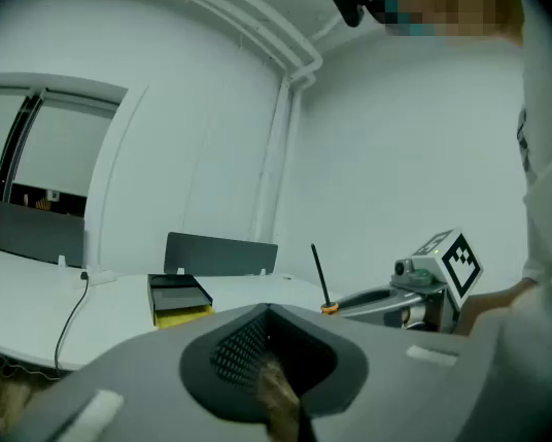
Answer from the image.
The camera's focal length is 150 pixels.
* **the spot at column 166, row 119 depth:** 729 millimeters
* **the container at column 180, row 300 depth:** 433 millimeters
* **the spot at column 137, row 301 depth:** 406 millimeters
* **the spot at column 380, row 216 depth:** 895 millimeters
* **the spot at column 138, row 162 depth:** 654 millimeters
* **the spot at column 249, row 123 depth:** 1154 millimeters
